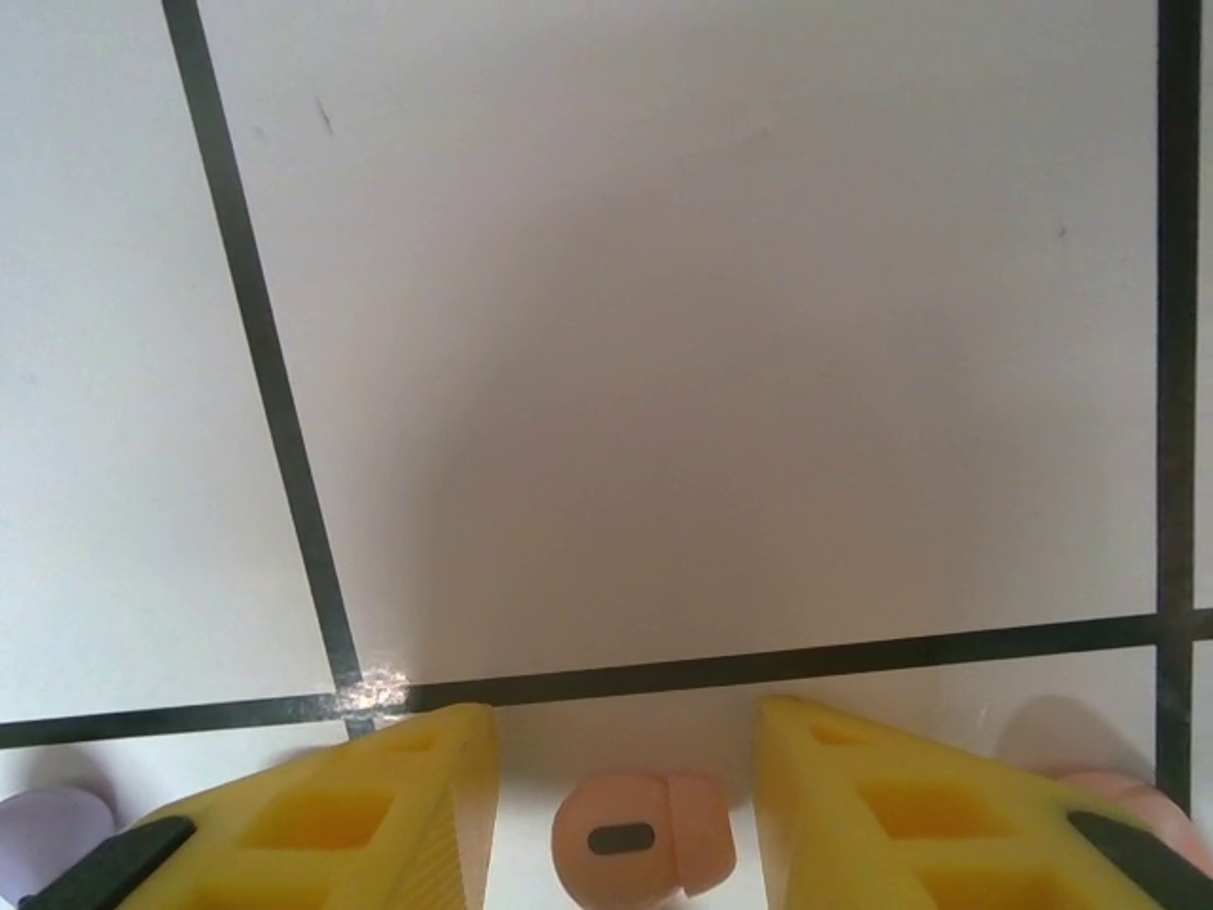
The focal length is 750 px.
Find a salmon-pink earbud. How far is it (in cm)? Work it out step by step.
Position in the image: (643, 829)
Endpoints: (552, 841), (732, 841)
Size in pixels = 732 - 552 = 180 px
Real size: about 2.1 cm
Depth = focal length * real size / size in pixels = 750 * 2.1 / 180 = 8.8 cm
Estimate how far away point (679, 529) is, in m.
0.088
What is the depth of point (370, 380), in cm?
8.7
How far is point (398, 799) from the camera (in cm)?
6.7
